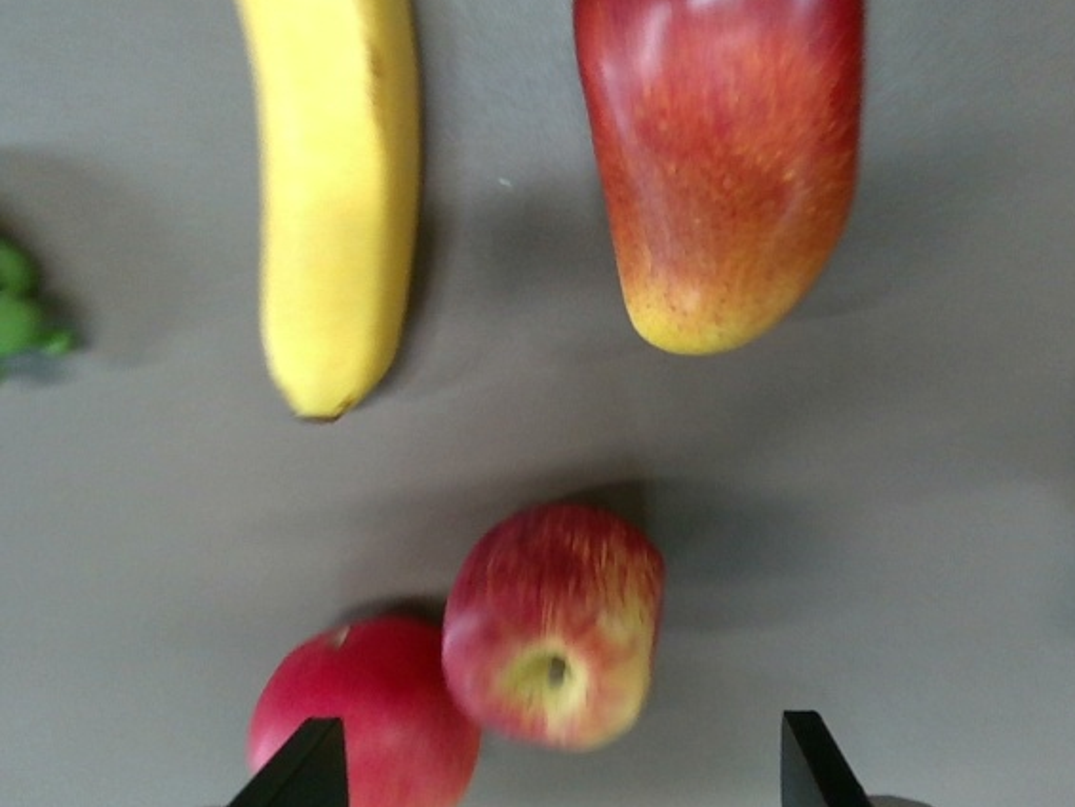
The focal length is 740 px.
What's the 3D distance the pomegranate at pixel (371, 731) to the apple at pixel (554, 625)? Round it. Roughly 0.08 meters.
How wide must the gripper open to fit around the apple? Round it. Just about 0.06 meters.
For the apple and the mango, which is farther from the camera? The apple, by depth.
